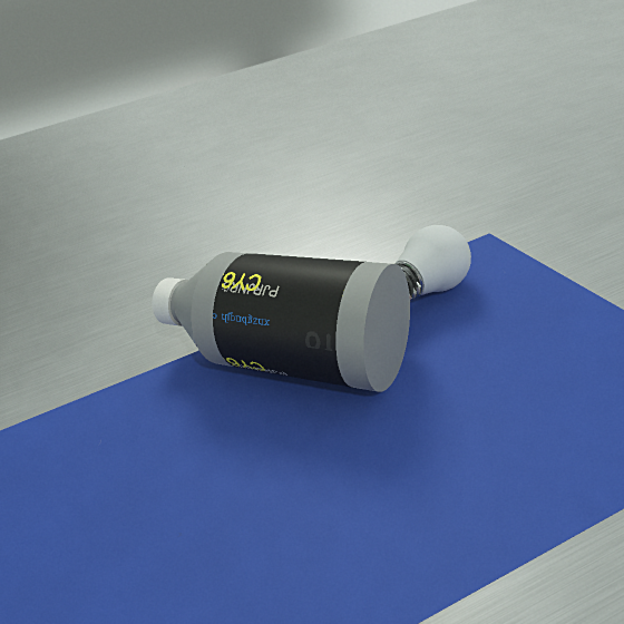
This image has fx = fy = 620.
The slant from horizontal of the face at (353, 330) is 57 deg.
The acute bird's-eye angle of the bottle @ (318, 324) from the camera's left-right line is 26 deg.
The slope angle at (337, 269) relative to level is 3 deg.
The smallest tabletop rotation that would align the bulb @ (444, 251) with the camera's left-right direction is 42 deg.
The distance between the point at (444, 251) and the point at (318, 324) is 5 inches.
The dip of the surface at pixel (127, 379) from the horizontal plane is 2 deg.
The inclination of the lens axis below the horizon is 34 deg.
